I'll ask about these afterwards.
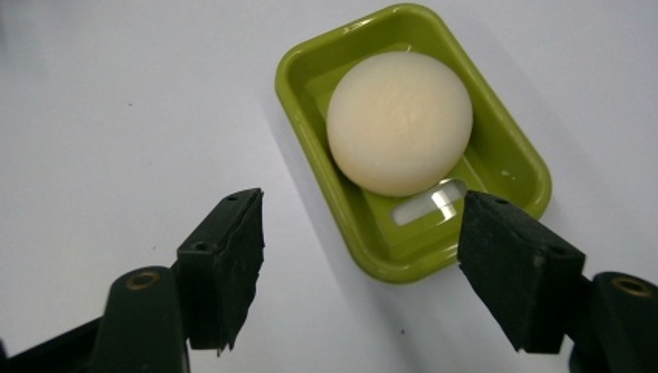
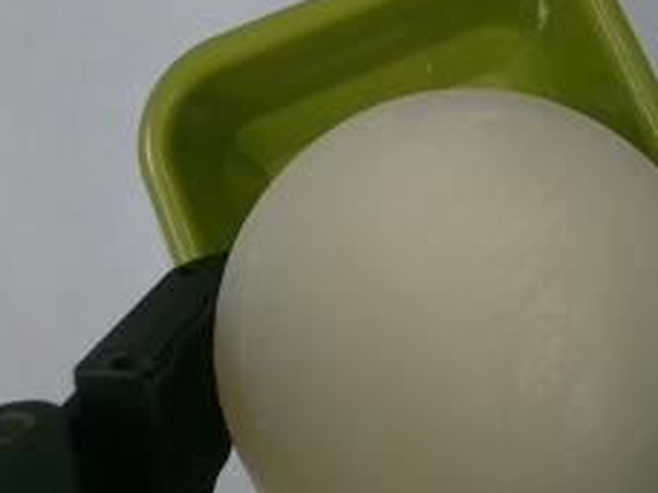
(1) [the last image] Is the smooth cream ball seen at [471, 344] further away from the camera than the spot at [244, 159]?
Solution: No.
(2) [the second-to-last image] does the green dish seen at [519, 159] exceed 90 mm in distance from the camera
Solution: Yes.
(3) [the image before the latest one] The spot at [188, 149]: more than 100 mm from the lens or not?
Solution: Yes.
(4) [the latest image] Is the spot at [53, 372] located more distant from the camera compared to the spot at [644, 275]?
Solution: Yes.
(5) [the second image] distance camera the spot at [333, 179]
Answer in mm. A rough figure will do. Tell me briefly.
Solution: Roughly 75 mm from the viewpoint.
